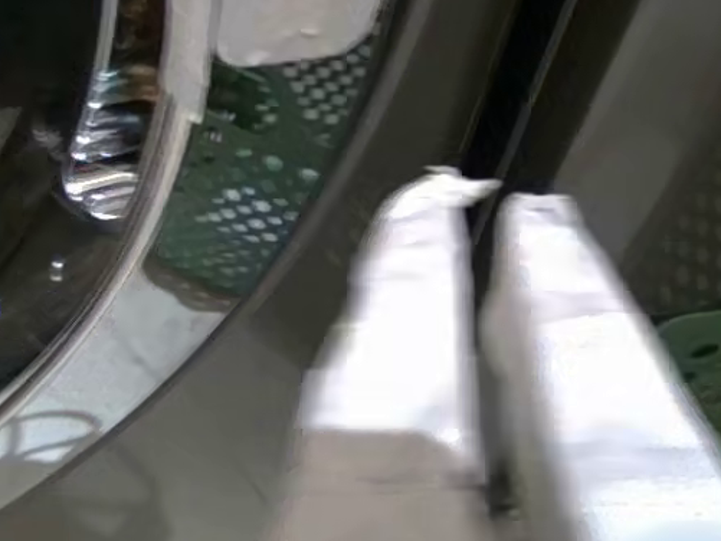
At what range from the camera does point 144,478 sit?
0.434 metres

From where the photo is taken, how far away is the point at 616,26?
1.034 feet

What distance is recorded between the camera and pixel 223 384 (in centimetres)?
39.6

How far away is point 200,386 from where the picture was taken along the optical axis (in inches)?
15.27
